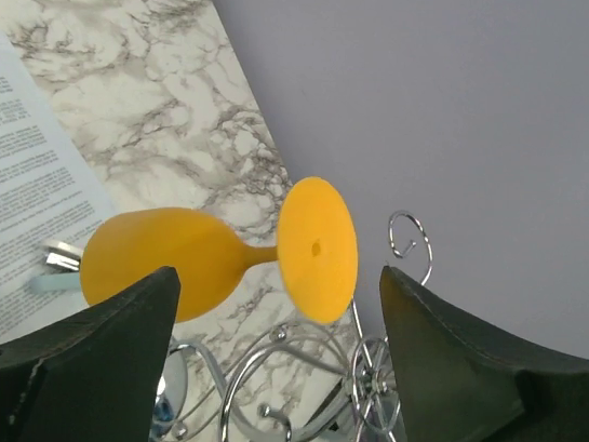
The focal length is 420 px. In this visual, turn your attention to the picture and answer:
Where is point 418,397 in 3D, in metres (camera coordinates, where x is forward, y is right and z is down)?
(0.104, 0.031, 0.044)

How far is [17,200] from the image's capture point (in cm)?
42.5

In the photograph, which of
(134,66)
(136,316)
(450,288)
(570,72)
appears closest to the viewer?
(136,316)

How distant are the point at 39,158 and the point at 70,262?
120 mm

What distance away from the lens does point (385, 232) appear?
2.430 feet

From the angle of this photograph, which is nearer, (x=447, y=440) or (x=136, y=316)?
(x=447, y=440)

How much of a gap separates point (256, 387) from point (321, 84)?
1.598 ft

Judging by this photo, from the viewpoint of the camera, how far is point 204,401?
0.524 m

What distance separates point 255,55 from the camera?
764 millimetres

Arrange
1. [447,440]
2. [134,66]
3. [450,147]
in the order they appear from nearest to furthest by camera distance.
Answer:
[447,440]
[134,66]
[450,147]

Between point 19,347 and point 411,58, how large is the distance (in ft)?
2.093

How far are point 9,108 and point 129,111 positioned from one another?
14.0cm

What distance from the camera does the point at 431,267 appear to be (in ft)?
2.318

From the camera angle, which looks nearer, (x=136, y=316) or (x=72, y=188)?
(x=136, y=316)

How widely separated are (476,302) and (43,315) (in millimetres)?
610

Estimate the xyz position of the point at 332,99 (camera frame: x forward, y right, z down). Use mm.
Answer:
(710, 64, -203)

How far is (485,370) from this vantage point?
0.067 metres

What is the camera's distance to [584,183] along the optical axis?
0.544 metres

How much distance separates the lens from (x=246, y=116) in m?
0.721

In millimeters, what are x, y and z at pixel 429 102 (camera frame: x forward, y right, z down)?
(622, 200, -176)

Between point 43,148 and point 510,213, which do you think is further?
point 510,213

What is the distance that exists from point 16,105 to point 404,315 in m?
0.486

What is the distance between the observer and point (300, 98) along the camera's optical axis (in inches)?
29.25
